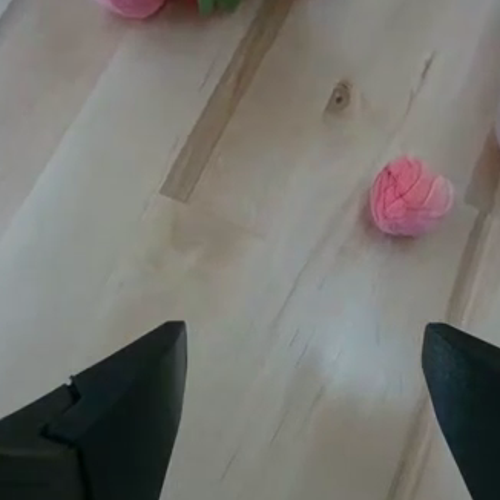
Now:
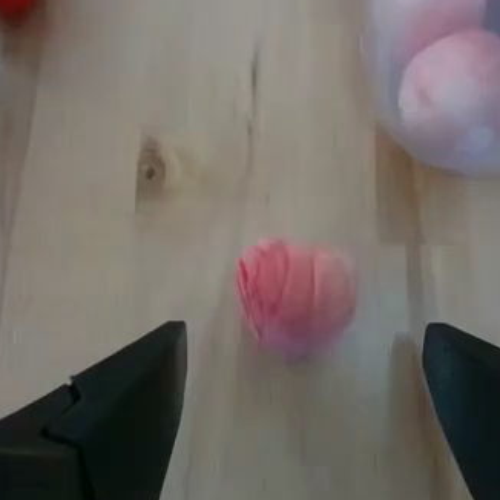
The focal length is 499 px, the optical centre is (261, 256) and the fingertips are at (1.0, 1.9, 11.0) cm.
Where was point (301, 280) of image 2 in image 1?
[423, 188]
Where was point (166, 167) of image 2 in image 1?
[350, 100]
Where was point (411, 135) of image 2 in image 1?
out of view
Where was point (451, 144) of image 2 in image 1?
out of view
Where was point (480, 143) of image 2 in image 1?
out of view
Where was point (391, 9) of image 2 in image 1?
out of view
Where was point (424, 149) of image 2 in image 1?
out of view
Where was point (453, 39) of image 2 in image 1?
out of view
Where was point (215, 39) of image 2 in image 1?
[411, 34]
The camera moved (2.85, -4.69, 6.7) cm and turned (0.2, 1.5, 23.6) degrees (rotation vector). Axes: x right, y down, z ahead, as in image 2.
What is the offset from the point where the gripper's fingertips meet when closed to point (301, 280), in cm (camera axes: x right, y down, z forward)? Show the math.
Match in image 1: (423, 188)
Lens distortion: small
Corrected for the turn = (423, 188) rotated by (-0.2, -1.5, -23.6) degrees = (369, 134)
Disparity in y = 134 - 280 = -146 px
Pixels from centre = 134 - 256 = -122 px
Depth = (focal length * move down - pixels from centre * move ahead) / disparity = (499 * (-4.69) - (-122) * 6.7) / (-146) = (-2340.31 - (-817.4)) / (-146) = -1522.91 / (-146) = 10.4 cm
Right of the camera = (x - centre x) * depth / focal length = (301 - 261) * 10.4 / 499 = 0.8 cm
Down from the camera = (y - centre y) * depth / focal length = (280 - 256) * 10.4 / 499 = 0.5 cm
Offset = (right, down, depth) - fingertips = (0.8, 0.5, 10.4) - (1.0, 1.9, 11.0) = (-0.2, -1.4, -0.6) cm
Would closing now pinch that exact spot? maybe
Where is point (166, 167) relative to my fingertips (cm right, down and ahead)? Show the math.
Match in image 1: (350, 100)
Lens distortion: small
Corrected for the turn = (350, 100) rotated by (-0.2, -1.5, -23.6) degrees = (268, 82)
Disparity in x = 268 - 166 = 102 px
Pixels from centre = 268 - 261 = 7 px
Depth = (focal length * move right - pixels from centre * move ahead) / disparity = (499 * 2.85 - 7 * 6.7) / 102 = (1422.15 - 46.9) / 102 = 1375.25 / 102 = 13.5 cm
Right of the camera = (x - centre x) * depth / focal length = (166 - 261) * 13.5 / 499 = -2.6 cm
Down from the camera = (y - centre y) * depth / focal length = (167 - 256) * 13.5 / 499 = -2.4 cm
Offset = (right, down, depth) - fingertips = (-2.6, -2.4, 13.5) - (1.0, 1.9, 11.0) = (-3.6, -4.3, 2.5) cm
Would closing now pinch that exact spot? no
